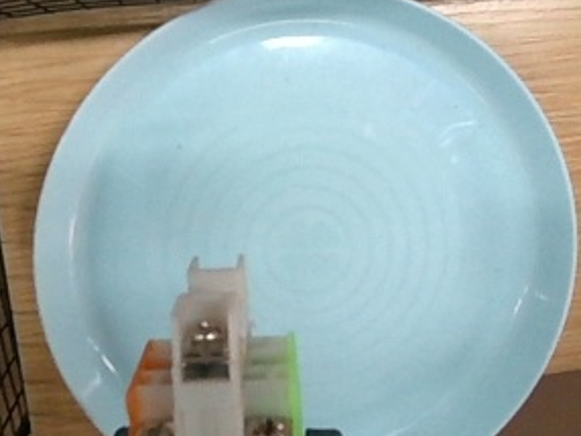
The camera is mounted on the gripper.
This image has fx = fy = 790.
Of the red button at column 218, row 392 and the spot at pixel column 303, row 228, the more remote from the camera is the spot at pixel column 303, row 228.
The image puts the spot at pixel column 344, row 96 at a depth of 0.274 m.
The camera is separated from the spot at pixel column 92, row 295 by 0.275 m.
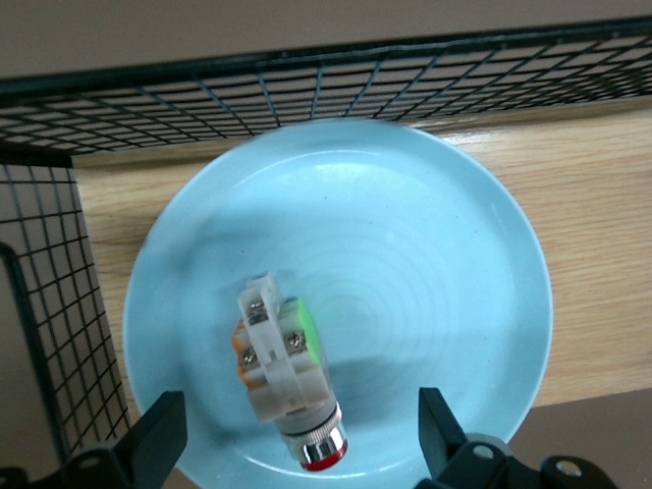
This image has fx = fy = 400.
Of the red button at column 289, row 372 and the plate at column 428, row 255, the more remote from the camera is the plate.
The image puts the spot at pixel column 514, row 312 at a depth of 0.189 m.
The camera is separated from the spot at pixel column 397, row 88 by 0.112 m.
